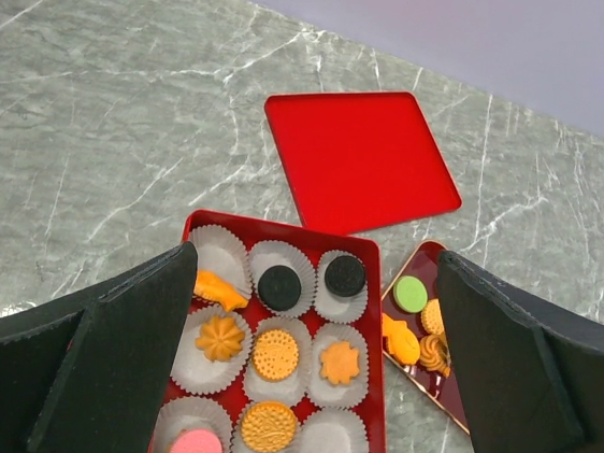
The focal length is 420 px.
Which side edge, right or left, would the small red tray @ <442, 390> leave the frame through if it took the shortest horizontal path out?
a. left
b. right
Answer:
b
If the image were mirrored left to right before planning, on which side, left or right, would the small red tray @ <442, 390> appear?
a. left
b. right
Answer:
a
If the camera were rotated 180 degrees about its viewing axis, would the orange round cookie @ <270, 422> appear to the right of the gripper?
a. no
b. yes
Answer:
b
